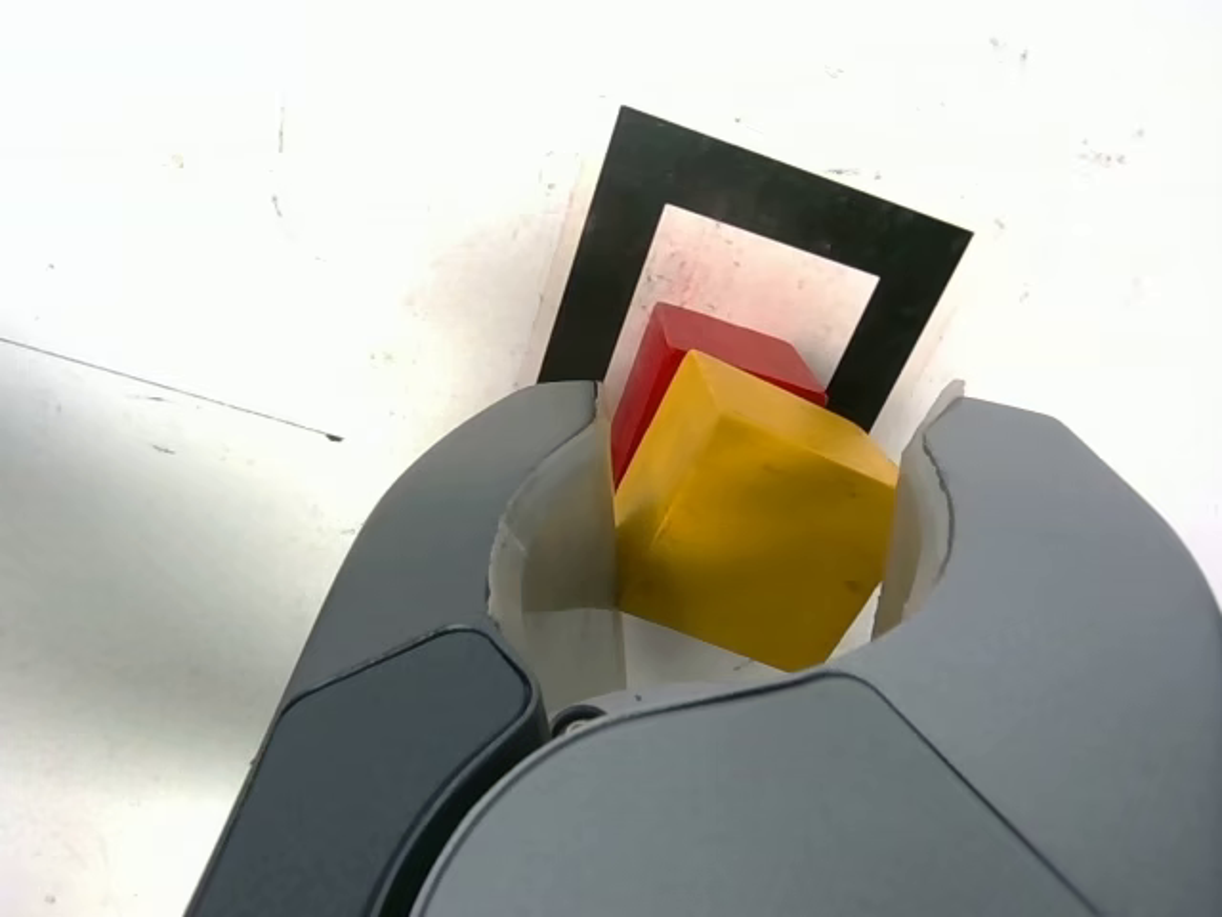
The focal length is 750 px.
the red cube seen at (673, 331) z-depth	7.2 inches.
